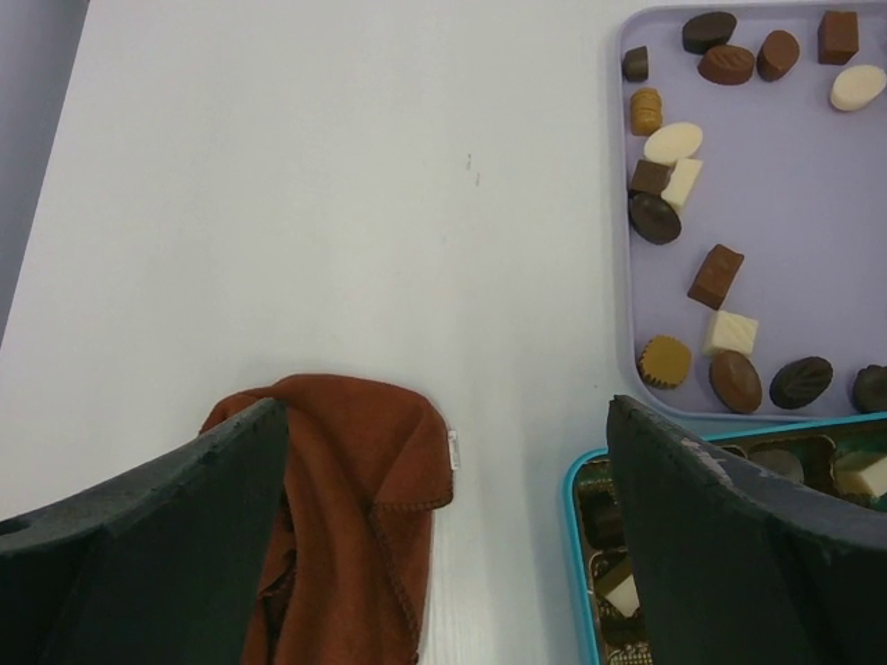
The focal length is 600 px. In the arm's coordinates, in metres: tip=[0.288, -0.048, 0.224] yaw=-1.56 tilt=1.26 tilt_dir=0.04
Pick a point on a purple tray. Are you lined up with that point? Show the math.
Purple tray: at (841, 194)
Going straight down, the gripper lands at: (487, 500)
Offset right in the image ≈ 0.236 m
Offset up in the image ≈ 0.184 m
Image right, in the arm's axes = (cos(yaw), sin(yaw)) = (cos(-1.56), sin(-1.56)) = (0.011, -1.000)
Image up, in the arm's axes = (-sin(yaw), cos(yaw)) = (1.000, 0.011)
Move = offset right * image right + offset up * image up = 0.236 * (0.011, -1.000) + 0.184 * (1.000, 0.011) = (0.187, -0.234) m
New position = tip + move = (0.288, -0.048) + (0.187, -0.234) = (0.475, -0.282) m
Distance to move = sqrt(0.187^2 + (-0.234)^2) = 0.300 m
Lined up (within 0.02 m)? 0.300 >= 0.02, so no
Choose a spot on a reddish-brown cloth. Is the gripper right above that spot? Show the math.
Reddish-brown cloth: at (367, 474)
Going straight down, the gripper lands at: (487, 500)
Offset right in the image ≈ -0.069 m
Offset up in the image ≈ 0.016 m
Image right, in the arm's axes = (cos(yaw), sin(yaw)) = (cos(-1.56), sin(-1.56)) = (0.011, -1.000)
Image up, in the arm's axes = (-sin(yaw), cos(yaw)) = (1.000, 0.011)
Move = offset right * image right + offset up * image up = -0.069 * (0.011, -1.000) + 0.016 * (1.000, 0.011) = (0.015, 0.069) m
New position = tip + move = (0.288, -0.048) + (0.015, 0.069) = (0.303, 0.021) m
Distance to move = sqrt(0.015^2 + 0.069^2) = 0.071 m
Lined up (within 0.02 m)? 0.071 >= 0.02, so no
